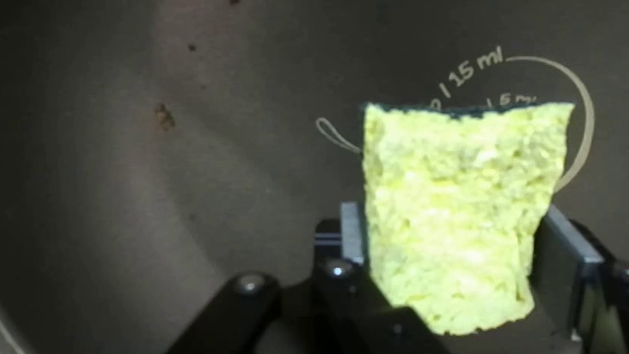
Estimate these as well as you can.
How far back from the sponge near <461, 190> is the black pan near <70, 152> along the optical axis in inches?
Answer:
1.5 inches.
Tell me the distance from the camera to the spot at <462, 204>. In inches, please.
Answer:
5.6 inches.
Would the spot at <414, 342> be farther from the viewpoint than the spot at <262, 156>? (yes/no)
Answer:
No.
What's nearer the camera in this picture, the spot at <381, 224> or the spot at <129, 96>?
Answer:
The spot at <381, 224>.
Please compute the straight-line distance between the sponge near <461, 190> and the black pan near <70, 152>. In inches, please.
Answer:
4.7 inches.
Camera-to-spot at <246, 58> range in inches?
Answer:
6.9 inches.
